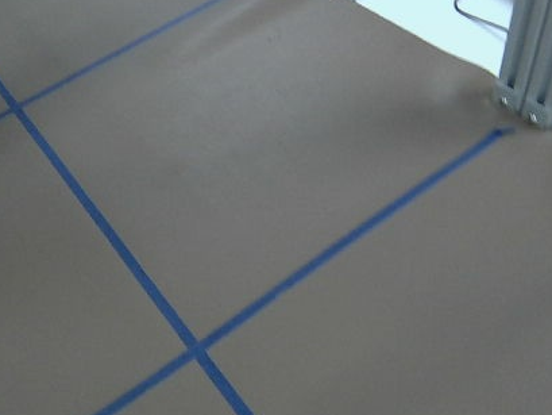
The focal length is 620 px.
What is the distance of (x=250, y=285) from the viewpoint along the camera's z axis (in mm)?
521

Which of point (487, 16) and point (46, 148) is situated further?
point (487, 16)

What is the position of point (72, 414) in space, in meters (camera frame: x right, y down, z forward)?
(-0.155, 0.158, 0.460)

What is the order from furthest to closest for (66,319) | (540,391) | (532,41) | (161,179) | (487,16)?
(487,16) > (161,179) > (532,41) > (66,319) > (540,391)

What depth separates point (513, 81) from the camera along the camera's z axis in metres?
0.594

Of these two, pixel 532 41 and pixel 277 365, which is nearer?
pixel 277 365

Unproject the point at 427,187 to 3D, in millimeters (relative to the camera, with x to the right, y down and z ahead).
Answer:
(134, -18, 572)

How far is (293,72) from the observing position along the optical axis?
27.44 inches

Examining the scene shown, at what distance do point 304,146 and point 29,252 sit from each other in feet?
0.930

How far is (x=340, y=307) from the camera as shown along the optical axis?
500 mm

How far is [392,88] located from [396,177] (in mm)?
124

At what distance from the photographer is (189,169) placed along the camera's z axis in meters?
0.617

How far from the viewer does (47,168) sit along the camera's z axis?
2.102 feet

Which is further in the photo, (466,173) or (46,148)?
(46,148)

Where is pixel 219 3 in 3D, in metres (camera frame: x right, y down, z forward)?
(-0.073, -0.260, 0.802)

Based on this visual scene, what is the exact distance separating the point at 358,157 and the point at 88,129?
29.4 cm

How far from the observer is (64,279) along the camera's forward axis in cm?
54.4

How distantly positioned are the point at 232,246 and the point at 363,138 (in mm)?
174

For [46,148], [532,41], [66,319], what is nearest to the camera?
[66,319]

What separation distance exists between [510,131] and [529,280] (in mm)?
163

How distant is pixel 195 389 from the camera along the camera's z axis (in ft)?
1.526

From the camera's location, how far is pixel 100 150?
0.649 meters

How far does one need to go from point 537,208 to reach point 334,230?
17.0 centimetres
